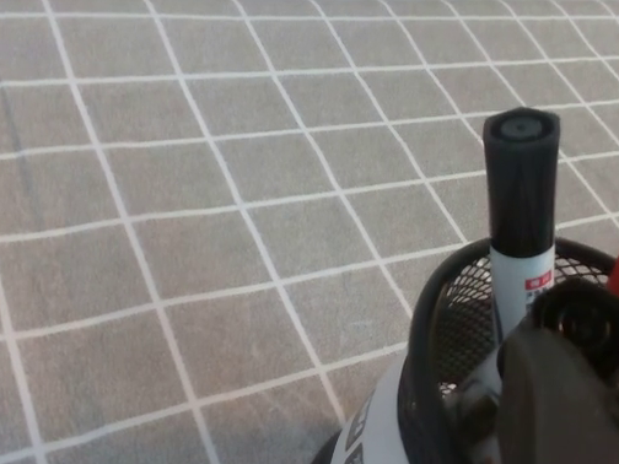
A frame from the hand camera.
Q1. Depth of the spot at pixel (x=81, y=232) from the viewer? [m] Round it.
A1. 0.28 m

Q2. checking depth order, the spot at pixel (x=564, y=54) or the spot at pixel (x=235, y=239) nearer the camera?
A2. the spot at pixel (x=235, y=239)

Q3. How far away from the viewer does the spot at pixel (x=3, y=174) sit? [m] Round it.
A3. 0.29 m

Q4. Which is the more distant of the spot at pixel (x=150, y=50) and the spot at pixel (x=521, y=102)?
A4. the spot at pixel (x=521, y=102)

Q5. Report the point-to-point distance between the spot at pixel (x=235, y=239) and the spot at pixel (x=3, y=174). [m] Round it.
A5. 0.09 m

Q6. If I drew a straight line from the spot at pixel (x=81, y=232) to the spot at pixel (x=521, y=102), how long would it be? [m] Round it.
A6. 0.27 m

Q7. What depth does the camera see the spot at pixel (x=373, y=172) at? [m] Round it.
A7. 0.35 m

